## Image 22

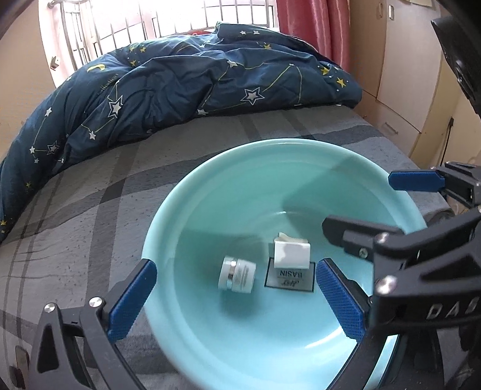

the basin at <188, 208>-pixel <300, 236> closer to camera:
The basin at <188, 208>
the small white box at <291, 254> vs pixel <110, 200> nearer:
The small white box at <291, 254>
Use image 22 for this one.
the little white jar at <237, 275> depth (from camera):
18.7 centimetres
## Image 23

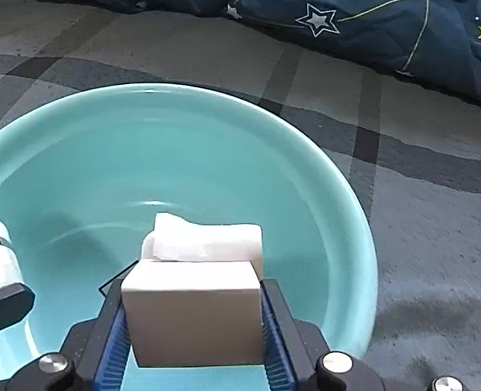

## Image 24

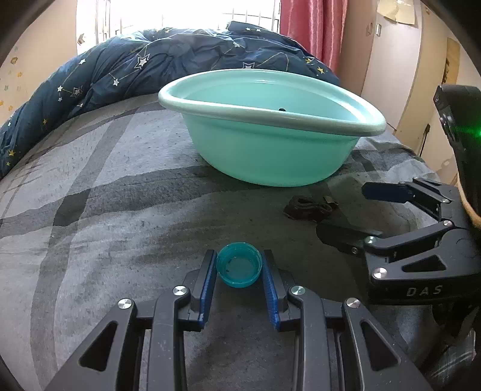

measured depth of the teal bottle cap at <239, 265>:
12.1 centimetres
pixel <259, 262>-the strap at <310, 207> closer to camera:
Pixel <259, 262>
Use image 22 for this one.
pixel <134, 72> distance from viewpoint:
33.9 centimetres
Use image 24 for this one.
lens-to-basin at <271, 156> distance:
14.6 centimetres
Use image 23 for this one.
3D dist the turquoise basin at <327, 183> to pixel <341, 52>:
32.3 centimetres
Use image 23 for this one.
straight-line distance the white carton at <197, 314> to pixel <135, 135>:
21.4 centimetres
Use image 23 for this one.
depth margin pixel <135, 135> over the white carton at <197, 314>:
18.6 centimetres
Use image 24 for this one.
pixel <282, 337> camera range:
9.6 centimetres
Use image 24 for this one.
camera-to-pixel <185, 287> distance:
8.0 centimetres
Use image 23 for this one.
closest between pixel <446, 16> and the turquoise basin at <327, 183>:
The turquoise basin at <327, 183>
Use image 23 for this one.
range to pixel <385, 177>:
37.3 centimetres
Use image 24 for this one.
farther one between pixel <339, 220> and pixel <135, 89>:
Pixel <135, 89>
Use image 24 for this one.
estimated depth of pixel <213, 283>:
10.0 centimetres
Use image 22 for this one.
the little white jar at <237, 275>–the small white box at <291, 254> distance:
6.1 centimetres
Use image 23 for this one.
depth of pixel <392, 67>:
47.9 centimetres
